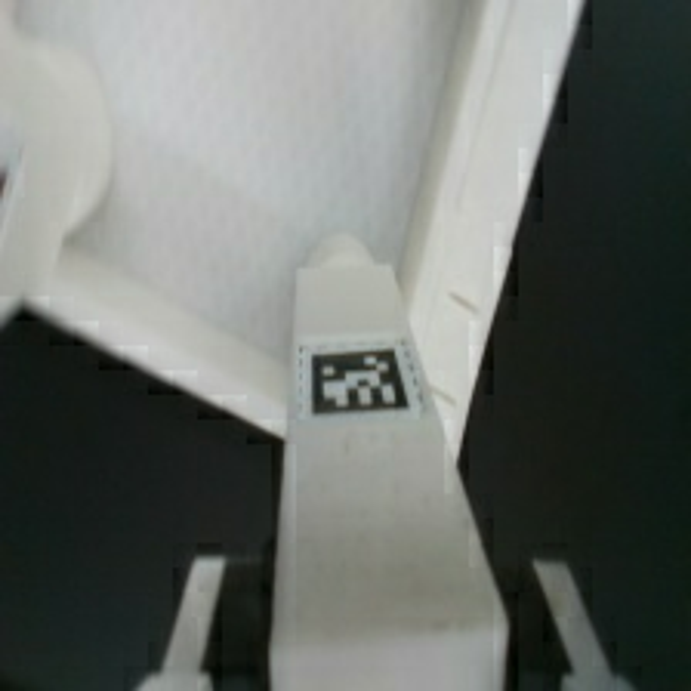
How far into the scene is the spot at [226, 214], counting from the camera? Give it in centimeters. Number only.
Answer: 18
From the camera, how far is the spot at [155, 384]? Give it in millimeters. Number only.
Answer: 192
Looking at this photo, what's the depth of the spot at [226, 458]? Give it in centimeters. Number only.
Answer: 20
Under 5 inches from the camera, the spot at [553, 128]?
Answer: no
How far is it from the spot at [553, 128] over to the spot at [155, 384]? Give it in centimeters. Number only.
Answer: 17
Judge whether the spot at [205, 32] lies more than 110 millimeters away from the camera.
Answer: yes
